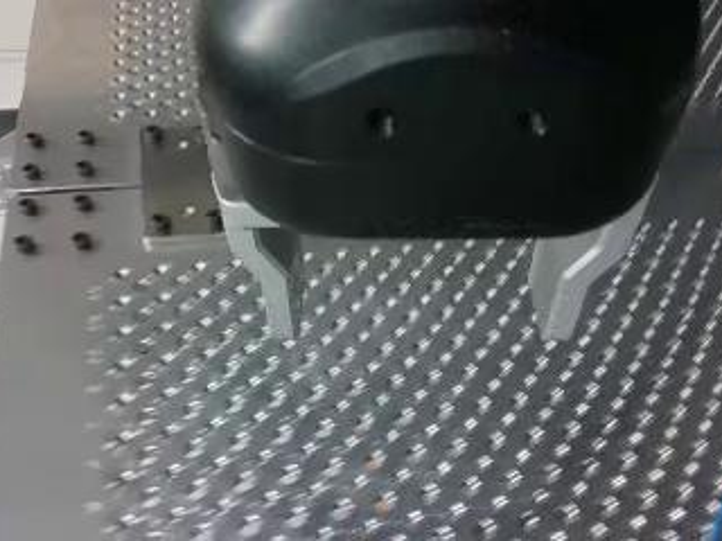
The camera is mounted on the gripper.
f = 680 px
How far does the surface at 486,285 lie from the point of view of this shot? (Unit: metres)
Estimated at 0.394 metres.
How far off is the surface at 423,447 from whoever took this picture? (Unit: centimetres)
32.2 centimetres from the camera.
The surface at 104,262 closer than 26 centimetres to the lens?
no
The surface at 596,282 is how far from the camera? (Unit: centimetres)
40.5 centimetres.
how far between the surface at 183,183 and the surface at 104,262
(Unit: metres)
Best guess: 0.071 metres.
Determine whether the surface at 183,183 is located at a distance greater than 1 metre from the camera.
no
